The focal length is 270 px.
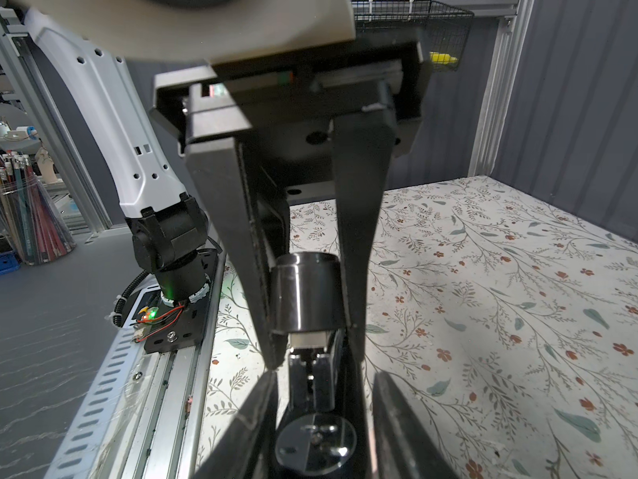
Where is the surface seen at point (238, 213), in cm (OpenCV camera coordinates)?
(-2.7, -0.8, 9.0)

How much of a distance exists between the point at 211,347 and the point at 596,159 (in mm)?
772

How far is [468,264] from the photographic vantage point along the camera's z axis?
442mm

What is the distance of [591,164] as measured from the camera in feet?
1.741

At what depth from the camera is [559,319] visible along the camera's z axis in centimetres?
33.9

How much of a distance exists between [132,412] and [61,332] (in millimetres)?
201

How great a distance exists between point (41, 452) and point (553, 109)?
0.973 metres

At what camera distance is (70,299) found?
0.446m

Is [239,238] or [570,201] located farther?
[570,201]

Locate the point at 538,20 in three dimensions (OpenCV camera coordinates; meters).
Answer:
(0.499, -0.465, 0.582)

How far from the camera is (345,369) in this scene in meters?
0.099

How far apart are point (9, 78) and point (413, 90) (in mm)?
720

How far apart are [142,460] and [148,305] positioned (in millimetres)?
215

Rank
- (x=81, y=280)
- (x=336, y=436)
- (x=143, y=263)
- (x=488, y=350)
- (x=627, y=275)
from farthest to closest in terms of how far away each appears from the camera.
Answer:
(x=81, y=280), (x=627, y=275), (x=143, y=263), (x=488, y=350), (x=336, y=436)

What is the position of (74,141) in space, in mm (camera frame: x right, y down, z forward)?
(-499, -187, 557)

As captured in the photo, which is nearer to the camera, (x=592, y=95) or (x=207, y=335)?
(x=207, y=335)

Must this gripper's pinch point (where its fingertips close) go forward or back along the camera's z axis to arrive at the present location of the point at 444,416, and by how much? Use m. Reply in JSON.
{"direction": "forward", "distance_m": 0.165}

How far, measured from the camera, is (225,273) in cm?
47.5

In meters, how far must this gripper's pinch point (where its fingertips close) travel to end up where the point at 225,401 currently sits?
0.248

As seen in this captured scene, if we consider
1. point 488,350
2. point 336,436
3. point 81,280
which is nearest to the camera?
point 336,436

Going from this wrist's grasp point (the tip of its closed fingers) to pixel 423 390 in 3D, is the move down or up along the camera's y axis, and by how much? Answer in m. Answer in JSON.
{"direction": "down", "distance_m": 0.100}

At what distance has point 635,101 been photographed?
0.451 meters

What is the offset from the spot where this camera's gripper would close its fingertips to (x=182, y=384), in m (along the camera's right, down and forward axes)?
(-0.157, 0.106, 0.219)

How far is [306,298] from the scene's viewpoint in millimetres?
86

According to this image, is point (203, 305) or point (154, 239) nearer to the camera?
point (154, 239)

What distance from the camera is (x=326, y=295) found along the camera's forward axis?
8.8 centimetres

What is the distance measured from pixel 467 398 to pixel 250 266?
28.8 centimetres
